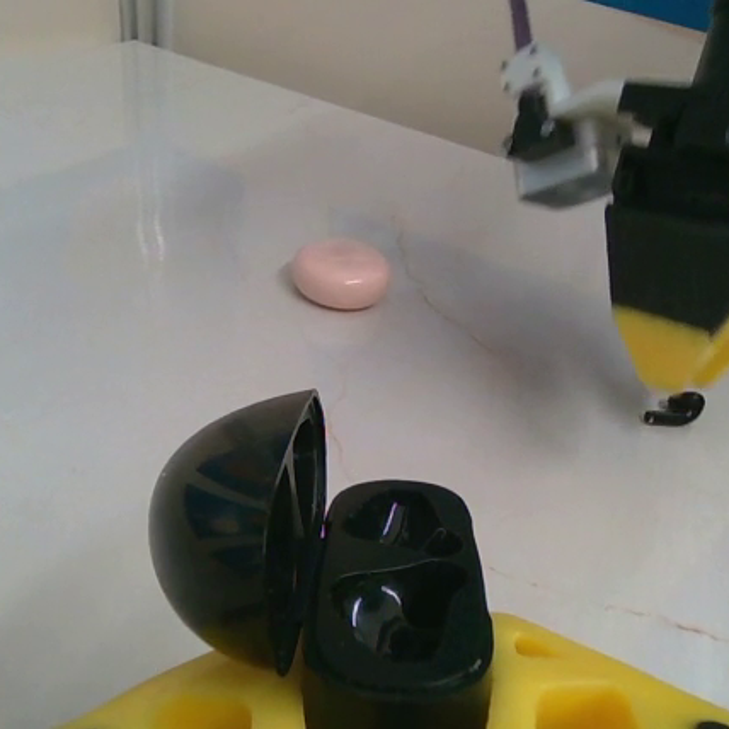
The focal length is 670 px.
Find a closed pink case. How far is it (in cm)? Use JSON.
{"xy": [341, 273], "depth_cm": 32.3}
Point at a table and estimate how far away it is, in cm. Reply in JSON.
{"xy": [46, 341], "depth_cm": 27.0}
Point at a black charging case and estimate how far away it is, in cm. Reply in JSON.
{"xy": [397, 600], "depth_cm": 7.9}
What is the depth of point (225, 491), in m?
0.07
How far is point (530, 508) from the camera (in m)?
0.25
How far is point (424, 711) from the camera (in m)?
0.06
